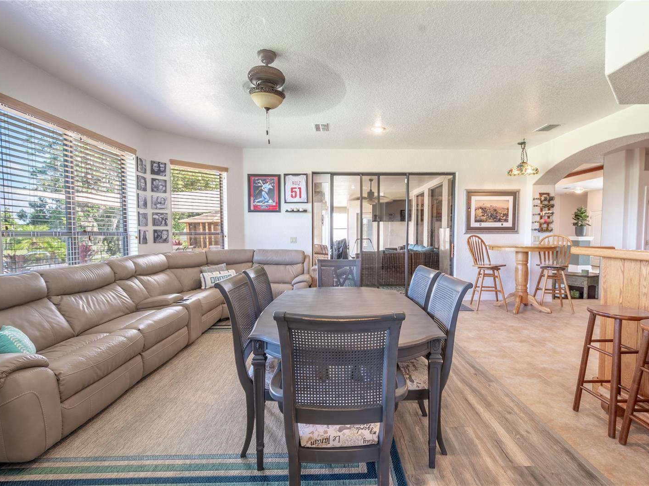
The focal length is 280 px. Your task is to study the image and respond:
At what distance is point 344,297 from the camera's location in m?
2.19

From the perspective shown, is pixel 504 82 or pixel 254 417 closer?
pixel 254 417

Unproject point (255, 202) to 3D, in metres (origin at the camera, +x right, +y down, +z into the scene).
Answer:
(-1.25, -0.73, 4.98)

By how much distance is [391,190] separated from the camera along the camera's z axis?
16.8 ft

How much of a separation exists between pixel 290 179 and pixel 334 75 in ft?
8.52

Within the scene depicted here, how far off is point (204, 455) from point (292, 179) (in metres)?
4.12

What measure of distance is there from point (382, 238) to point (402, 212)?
610 millimetres

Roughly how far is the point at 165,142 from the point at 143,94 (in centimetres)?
140

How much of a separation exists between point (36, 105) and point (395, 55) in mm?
3110

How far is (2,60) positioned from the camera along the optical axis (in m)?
2.13

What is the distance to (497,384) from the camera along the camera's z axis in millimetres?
2256

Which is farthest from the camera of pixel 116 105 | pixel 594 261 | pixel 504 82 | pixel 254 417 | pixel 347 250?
pixel 594 261

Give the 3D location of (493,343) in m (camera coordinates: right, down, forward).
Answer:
(1.88, 1.12, 3.08)

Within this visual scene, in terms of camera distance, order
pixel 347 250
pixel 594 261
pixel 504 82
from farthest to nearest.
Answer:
1. pixel 594 261
2. pixel 347 250
3. pixel 504 82

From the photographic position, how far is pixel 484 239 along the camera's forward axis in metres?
5.12

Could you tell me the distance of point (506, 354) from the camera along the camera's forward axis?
2808 mm

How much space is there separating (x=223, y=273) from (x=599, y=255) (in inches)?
160

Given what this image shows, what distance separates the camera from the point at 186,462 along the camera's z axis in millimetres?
1494

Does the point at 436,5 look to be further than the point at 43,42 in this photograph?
No

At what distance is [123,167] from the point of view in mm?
3616

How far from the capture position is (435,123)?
367 cm

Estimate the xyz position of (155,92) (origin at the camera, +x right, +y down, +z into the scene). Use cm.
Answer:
(-172, -153, 279)

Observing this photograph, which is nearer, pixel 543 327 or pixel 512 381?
pixel 512 381
